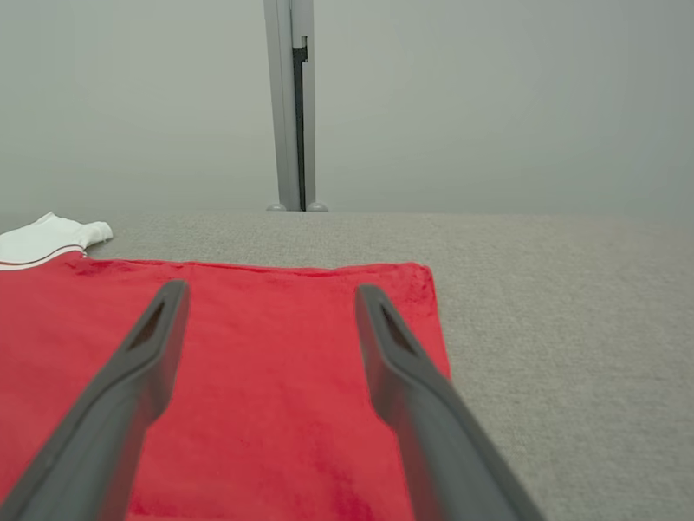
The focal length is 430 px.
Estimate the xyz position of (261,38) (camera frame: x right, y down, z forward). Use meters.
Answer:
(-0.124, -0.321, 0.601)

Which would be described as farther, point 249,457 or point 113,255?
point 113,255

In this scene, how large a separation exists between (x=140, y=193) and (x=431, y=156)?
1.668 feet

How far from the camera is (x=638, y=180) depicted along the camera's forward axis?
691 mm

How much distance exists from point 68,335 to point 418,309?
228mm

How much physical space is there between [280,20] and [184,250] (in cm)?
41.4

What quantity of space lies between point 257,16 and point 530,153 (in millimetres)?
445

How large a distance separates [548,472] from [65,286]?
32.1 cm

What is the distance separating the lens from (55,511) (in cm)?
4.8

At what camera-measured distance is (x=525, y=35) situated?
598mm

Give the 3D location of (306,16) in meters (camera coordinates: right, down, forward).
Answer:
(-0.058, -0.341, 0.591)

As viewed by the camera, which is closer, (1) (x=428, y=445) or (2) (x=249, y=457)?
(1) (x=428, y=445)

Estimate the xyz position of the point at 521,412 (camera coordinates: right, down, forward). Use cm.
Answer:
(8.5, 7.6, 22.3)

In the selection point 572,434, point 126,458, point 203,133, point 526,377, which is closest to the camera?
point 126,458

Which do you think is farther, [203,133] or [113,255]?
[203,133]

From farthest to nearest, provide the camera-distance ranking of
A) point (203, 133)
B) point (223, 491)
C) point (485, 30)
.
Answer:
point (203, 133) > point (485, 30) > point (223, 491)

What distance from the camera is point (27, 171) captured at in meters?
0.716

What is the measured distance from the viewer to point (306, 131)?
0.672 metres

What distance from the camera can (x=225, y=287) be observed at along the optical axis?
0.975 ft

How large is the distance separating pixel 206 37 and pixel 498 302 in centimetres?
55.8

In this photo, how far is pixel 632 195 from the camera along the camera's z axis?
2.304 feet

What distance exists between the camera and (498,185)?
70.6cm

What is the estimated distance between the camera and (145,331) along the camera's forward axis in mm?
83
